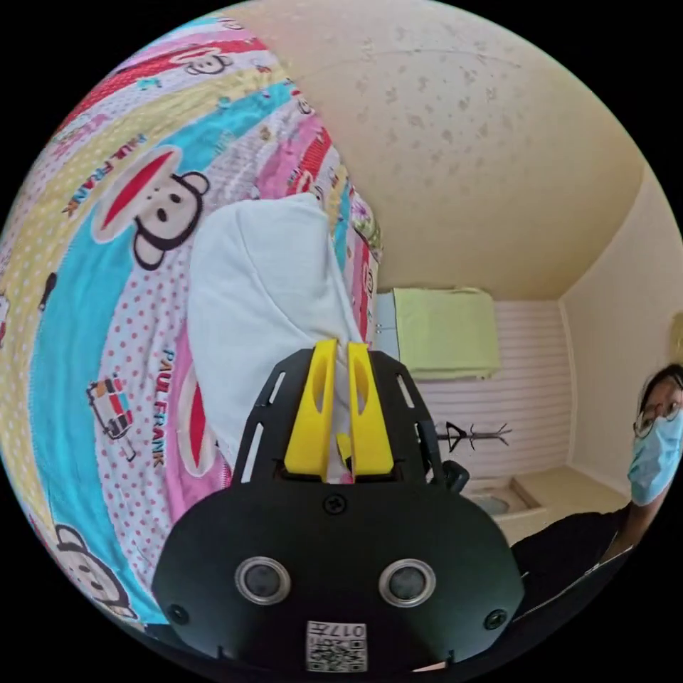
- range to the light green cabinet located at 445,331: 2.018 metres
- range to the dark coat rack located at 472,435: 1.855 metres
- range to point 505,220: 1.047 metres
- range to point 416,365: 1.998 metres
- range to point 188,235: 0.237 metres
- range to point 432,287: 2.201 metres
